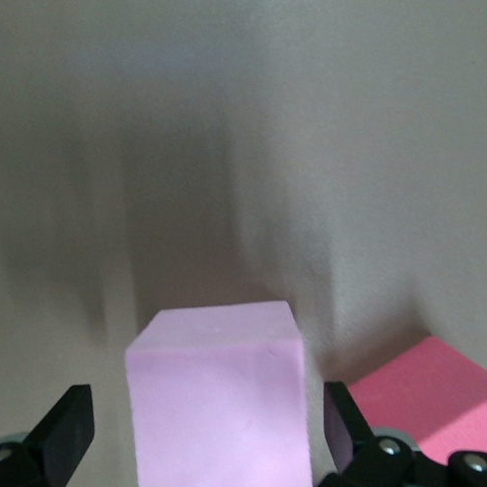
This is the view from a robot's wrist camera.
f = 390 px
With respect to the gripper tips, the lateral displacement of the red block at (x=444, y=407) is 8.7 cm to the right.
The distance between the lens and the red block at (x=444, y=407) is 14.2 cm.
